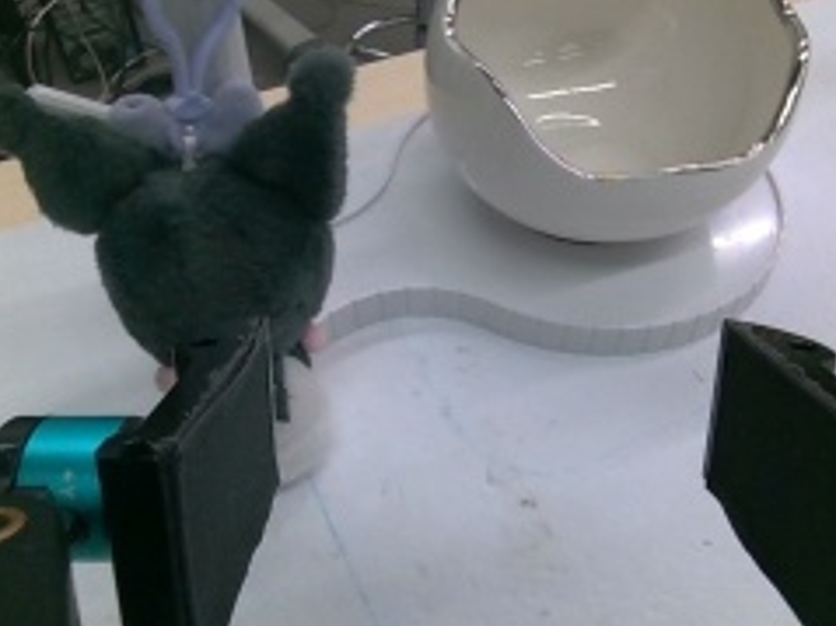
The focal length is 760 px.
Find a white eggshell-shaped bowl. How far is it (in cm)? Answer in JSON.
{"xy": [617, 47], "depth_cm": 32.3}
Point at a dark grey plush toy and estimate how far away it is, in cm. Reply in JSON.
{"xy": [215, 229], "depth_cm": 19.0}
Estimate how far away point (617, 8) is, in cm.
31.6
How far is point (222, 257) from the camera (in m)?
0.190
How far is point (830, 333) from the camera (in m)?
0.291
